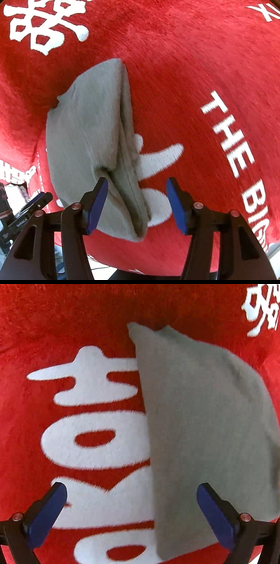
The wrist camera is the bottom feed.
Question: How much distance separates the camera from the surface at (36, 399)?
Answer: 7.6 in

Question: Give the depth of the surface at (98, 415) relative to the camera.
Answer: 7.8 in

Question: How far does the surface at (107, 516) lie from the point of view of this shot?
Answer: 6.6 in

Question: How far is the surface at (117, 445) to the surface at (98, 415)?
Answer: 1.8 in

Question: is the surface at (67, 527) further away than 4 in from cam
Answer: yes

